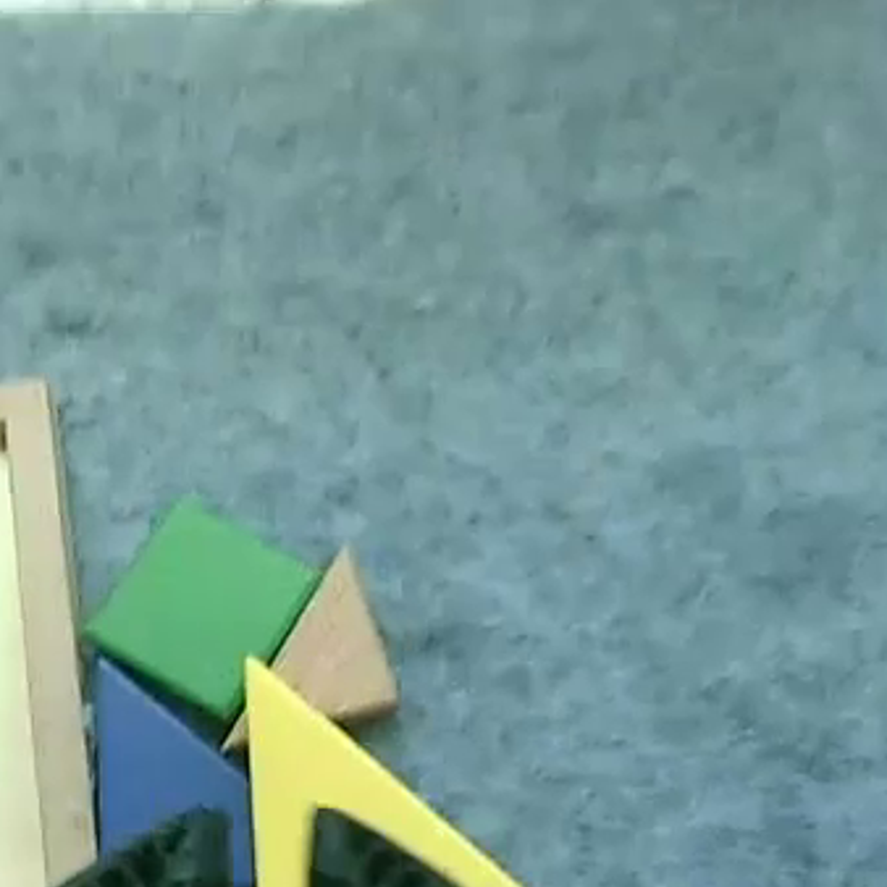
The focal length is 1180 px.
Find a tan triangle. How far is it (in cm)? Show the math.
Position in the image: (345, 665)
Endpoints: (273, 662), (375, 627)
Apparent span = √((375 − 273)² + (662 − 627)²) = 108 px
Real span ≈ 2.0 cm
Distance = focal length × real span / apparent span = 1180 × 2.0 / 108 = 21.9 cm
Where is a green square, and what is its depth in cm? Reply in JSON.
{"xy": [203, 607], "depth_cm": 22.3}
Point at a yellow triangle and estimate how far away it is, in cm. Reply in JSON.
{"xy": [300, 770], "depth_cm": 20.6}
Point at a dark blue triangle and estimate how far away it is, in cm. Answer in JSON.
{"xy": [148, 754], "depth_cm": 21.9}
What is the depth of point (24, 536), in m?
0.236
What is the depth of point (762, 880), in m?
0.202
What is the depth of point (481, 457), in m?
0.231
